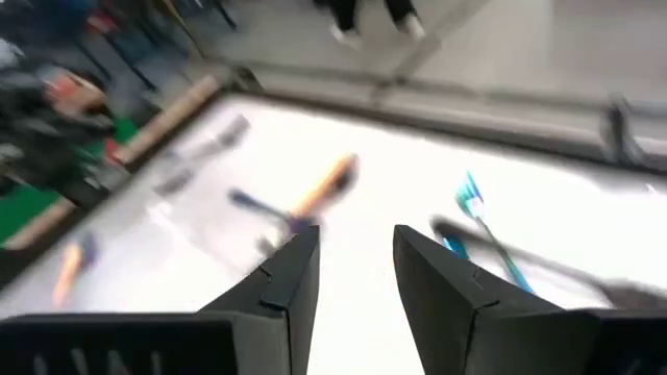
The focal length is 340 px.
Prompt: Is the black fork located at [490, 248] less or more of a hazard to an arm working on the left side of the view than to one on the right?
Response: less

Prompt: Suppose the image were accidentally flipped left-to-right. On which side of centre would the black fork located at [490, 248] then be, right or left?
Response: left

